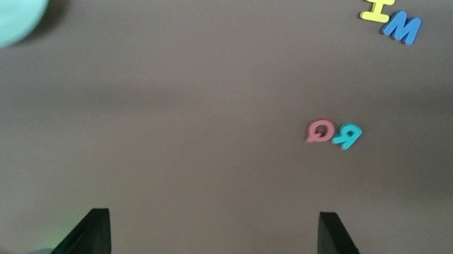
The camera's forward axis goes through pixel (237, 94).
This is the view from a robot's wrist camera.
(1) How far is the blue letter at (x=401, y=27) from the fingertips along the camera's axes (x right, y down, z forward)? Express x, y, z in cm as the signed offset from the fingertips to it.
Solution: [20.2, -14.1, 24.6]
